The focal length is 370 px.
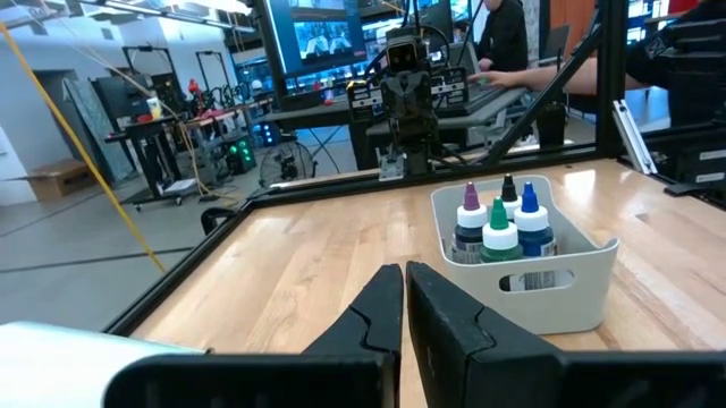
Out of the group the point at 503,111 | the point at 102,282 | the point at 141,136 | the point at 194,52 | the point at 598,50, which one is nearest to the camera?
the point at 598,50

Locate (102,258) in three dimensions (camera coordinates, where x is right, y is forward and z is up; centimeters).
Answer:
(-221.6, 306.0, -42.6)

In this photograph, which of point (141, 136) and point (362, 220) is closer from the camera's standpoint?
point (362, 220)

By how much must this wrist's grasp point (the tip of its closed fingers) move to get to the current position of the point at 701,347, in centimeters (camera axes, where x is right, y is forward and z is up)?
(25.7, 18.0, -9.2)

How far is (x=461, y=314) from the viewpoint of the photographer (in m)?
0.072

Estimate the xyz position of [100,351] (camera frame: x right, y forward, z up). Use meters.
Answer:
(-0.137, 0.187, -0.074)

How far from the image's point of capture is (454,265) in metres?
0.310

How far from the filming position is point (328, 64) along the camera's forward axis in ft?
4.922

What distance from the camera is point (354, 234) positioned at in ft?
1.990

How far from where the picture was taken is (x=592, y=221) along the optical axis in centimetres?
50.5

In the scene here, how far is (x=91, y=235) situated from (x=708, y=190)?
4.607 meters

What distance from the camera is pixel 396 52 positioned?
0.573 m

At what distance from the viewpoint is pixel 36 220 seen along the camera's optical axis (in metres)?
4.435

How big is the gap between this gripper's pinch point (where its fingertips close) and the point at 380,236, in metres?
0.471

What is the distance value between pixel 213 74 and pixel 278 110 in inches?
171.09

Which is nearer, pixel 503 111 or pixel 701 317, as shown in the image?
pixel 701 317

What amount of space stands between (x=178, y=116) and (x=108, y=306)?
2.857 m

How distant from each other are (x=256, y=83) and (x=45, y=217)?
3112mm

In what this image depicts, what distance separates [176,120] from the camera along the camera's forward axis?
433.8cm

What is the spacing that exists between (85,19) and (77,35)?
226 mm

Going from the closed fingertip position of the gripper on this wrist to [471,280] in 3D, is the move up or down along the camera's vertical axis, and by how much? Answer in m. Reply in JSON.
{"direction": "down", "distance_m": 0.041}

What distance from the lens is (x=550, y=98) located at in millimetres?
683

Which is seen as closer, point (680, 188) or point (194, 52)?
point (680, 188)

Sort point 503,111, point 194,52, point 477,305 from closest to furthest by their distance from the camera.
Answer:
point 477,305
point 503,111
point 194,52

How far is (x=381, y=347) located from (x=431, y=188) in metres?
0.697

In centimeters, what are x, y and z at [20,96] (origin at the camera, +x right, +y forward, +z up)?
(-445.3, 469.8, 144.1)

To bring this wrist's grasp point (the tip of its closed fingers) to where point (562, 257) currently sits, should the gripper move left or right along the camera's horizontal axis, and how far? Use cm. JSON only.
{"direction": "right", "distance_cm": 14.3}
